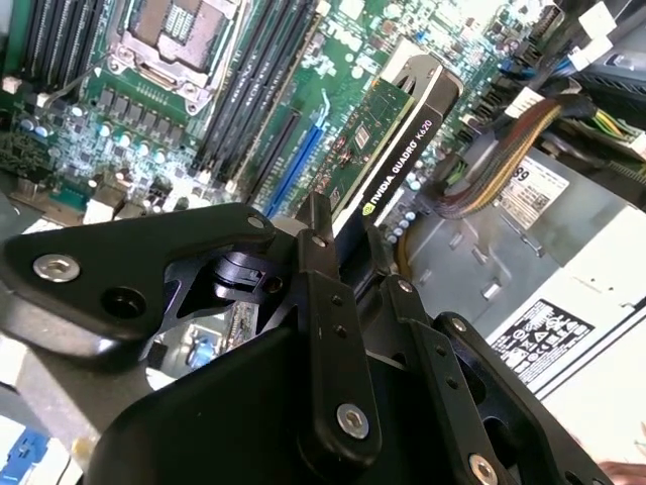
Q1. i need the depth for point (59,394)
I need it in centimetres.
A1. 5.9

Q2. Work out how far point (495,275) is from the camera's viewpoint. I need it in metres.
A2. 0.255

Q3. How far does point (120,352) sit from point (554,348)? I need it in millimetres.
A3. 261

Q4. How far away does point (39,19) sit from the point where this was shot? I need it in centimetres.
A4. 25.5

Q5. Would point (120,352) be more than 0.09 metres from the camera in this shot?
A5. nope

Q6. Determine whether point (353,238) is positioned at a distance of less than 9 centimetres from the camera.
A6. nope

